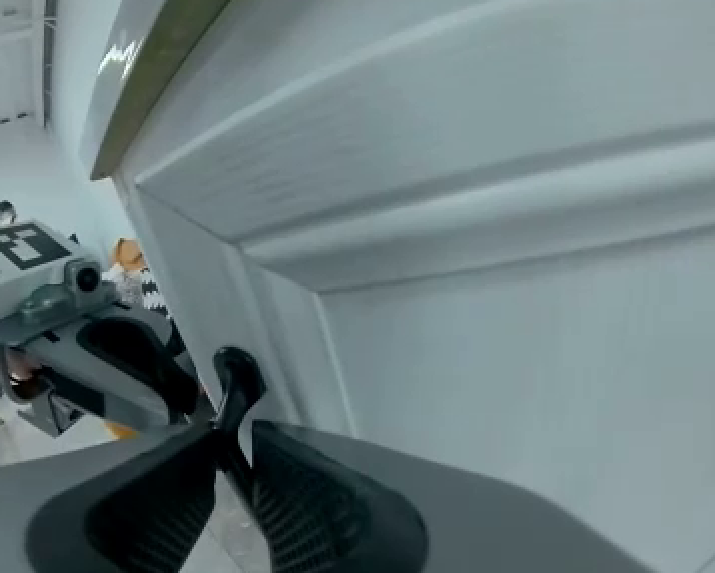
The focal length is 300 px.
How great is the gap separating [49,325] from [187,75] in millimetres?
197

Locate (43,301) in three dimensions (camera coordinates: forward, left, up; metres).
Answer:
(0.121, 0.192, -0.012)

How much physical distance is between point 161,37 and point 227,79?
50 mm

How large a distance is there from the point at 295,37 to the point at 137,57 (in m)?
0.106

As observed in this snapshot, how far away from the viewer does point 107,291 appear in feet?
0.553

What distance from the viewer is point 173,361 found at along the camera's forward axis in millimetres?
153

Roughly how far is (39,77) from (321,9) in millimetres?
3547

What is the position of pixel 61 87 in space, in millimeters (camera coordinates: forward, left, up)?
(1402, 2304, 1750)

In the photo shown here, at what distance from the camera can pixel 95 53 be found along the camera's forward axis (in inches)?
36.76

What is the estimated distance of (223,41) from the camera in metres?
0.134

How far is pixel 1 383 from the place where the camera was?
103mm

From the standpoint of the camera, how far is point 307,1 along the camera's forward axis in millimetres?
103

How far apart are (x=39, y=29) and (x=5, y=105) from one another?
149.5cm

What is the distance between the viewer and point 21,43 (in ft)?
3.303

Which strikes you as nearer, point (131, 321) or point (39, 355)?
point (39, 355)

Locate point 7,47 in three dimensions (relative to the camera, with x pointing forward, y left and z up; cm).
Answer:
(92.0, 262.2, 208.3)

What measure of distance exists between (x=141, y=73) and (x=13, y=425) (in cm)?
209.5

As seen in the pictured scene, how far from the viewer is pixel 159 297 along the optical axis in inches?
23.99

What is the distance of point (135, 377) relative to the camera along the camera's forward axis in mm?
127
